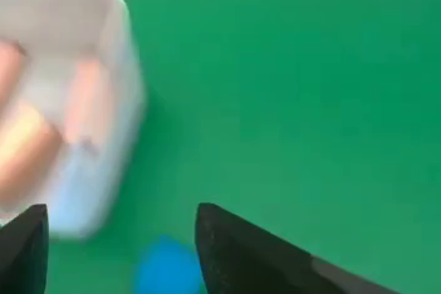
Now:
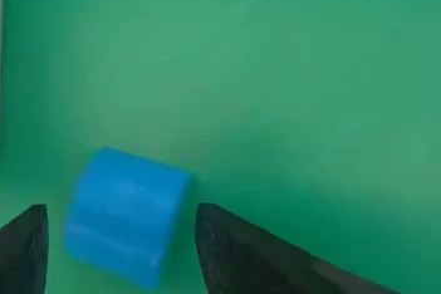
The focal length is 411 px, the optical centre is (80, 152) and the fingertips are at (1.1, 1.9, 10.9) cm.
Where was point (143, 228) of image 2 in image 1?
[179, 284]
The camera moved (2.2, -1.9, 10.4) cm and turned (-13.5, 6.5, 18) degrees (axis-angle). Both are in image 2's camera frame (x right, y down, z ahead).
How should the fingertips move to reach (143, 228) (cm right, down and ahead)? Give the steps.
In image 1: (179, 284)
Lens distortion: small
With the camera's turn undone = (179, 284) rotated by (13.5, -6.5, -18) degrees = (148, 155)
Disparity in y = 155 - 228 = -73 px
Pixels from centre = 155 - 152 = 3 px
Depth = (focal length × move down - pixels from centre × move ahead) / disparity = (411 × (-1.9) - 3 × 10.4) / (-73) = (-780.9 - 31.2) / (-73) = -812.1 / (-73) = 11.1 cm
Right of the camera = (x - centre x) × depth / focal length = (143 - 80) × 11.1 / 411 = 1.7 cm
Down from the camera = (y - centre y) × depth / focal length = (228 - 152) × 11.1 / 411 = 2.1 cm
Offset = (right, down, depth) - fingertips = (1.7, 2.1, 11.1) - (1.1, 1.9, 10.9) = (0.6, 0.2, 0.2) cm
Would closing now pinch that exact spot? yes
